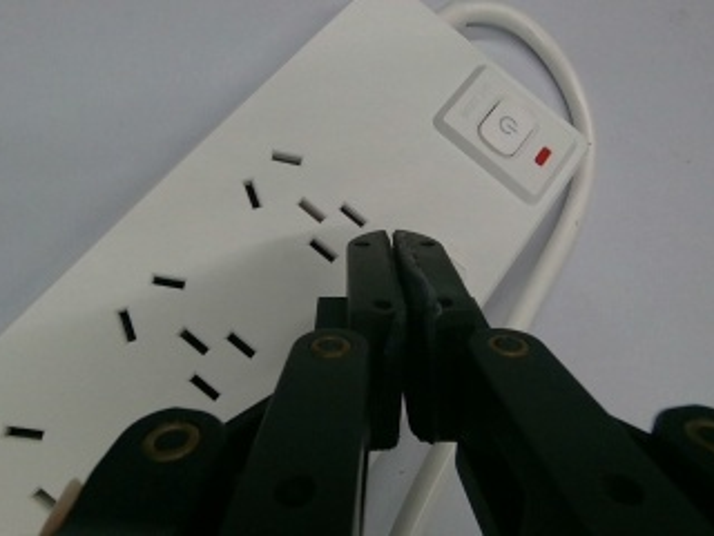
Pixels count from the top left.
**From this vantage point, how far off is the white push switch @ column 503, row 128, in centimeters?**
about 14.0 cm

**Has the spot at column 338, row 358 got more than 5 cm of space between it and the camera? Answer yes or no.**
yes

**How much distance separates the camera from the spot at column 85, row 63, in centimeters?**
about 14.9 cm

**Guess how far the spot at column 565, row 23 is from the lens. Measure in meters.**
about 0.186 m

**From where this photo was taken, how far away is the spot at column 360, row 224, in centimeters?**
about 12.8 cm

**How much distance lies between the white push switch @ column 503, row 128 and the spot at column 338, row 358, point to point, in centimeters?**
about 9.8 cm

